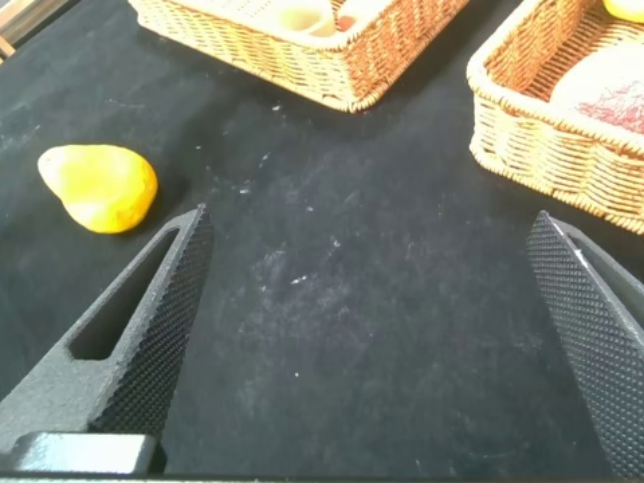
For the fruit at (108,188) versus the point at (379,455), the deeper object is the fruit at (108,188).
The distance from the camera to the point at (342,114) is 14.6 in.
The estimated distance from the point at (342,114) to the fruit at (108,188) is 7.8 in.
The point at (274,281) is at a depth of 12.1 in.
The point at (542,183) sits 10.6 in from the camera.
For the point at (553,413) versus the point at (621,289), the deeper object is the point at (553,413).
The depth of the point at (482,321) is 9.7 in.
